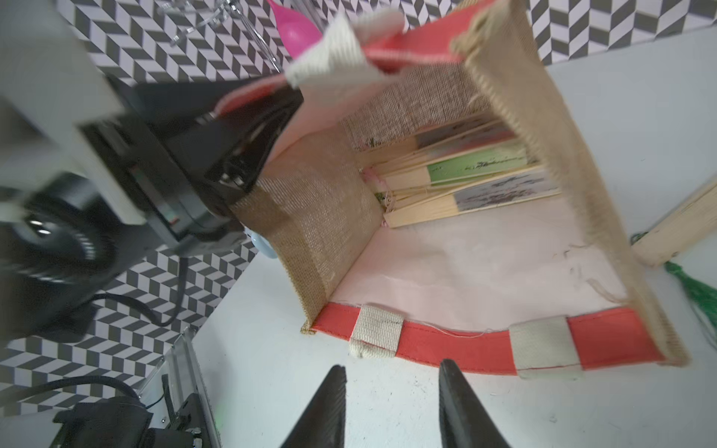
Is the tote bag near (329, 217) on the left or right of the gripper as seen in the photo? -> left
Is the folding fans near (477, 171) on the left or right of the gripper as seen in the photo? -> right
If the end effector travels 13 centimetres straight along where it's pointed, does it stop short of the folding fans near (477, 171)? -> yes
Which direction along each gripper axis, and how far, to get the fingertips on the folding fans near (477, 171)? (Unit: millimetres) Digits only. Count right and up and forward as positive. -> [107, 23, 190]
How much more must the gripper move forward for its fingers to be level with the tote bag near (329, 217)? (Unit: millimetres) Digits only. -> 156
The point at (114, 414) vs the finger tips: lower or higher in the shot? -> lower
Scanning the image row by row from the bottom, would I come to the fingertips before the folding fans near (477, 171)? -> yes
